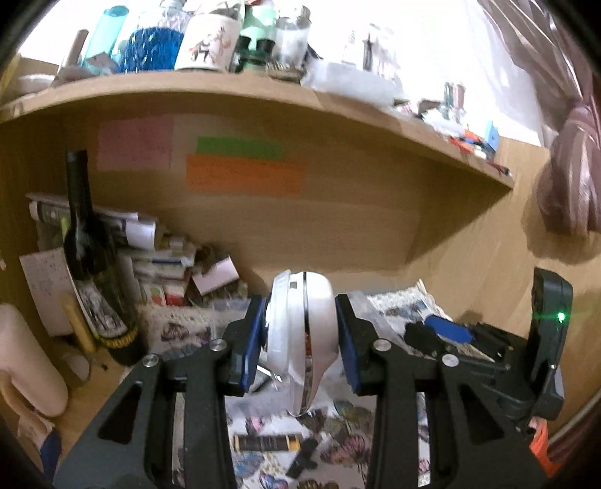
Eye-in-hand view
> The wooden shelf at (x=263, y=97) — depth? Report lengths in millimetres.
139mm
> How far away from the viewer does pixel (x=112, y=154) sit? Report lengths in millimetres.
267mm
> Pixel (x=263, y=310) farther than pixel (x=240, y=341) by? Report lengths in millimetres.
25mm
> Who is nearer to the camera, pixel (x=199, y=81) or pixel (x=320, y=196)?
pixel (x=199, y=81)
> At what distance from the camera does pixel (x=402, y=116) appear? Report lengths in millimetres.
173mm
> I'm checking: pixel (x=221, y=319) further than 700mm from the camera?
no
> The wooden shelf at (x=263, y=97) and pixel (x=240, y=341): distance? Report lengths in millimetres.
152mm
